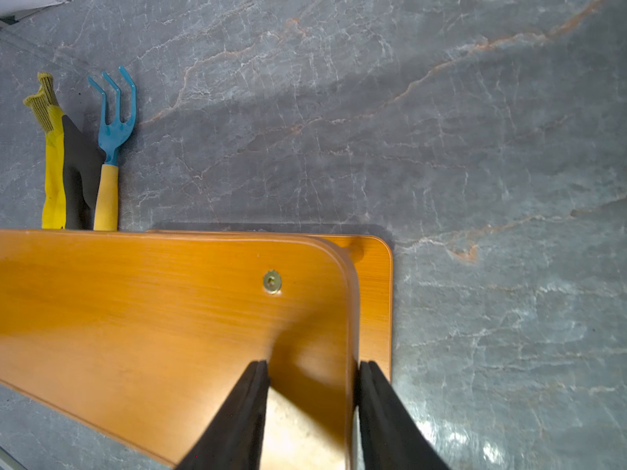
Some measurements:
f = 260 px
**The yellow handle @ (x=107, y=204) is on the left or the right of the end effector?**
left

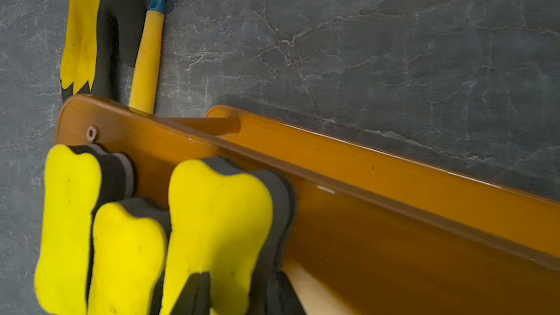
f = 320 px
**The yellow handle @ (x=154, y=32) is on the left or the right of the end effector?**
left

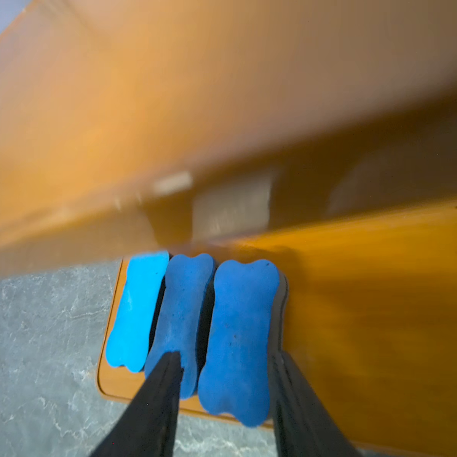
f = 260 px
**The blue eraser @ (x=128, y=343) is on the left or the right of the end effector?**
left

